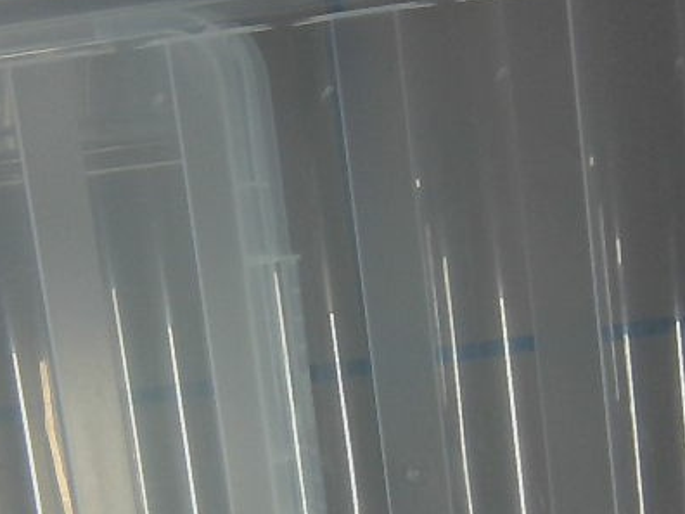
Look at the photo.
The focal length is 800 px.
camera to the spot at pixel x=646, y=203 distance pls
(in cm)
I'd say 47 cm.
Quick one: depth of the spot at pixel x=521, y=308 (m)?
The camera is 0.47 m from the spot at pixel x=521, y=308.
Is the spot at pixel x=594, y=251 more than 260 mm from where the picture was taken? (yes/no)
Yes
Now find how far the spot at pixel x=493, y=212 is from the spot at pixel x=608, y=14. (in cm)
Around 13 cm, point to point.
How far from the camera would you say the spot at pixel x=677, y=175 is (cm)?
Estimated at 47 cm.
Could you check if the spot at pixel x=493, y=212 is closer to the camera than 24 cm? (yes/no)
No
